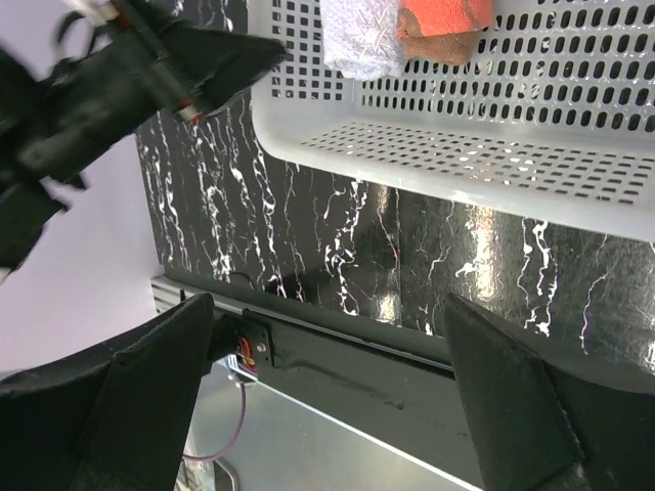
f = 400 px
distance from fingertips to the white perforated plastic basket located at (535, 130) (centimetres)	25.2
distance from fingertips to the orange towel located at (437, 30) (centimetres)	22.5
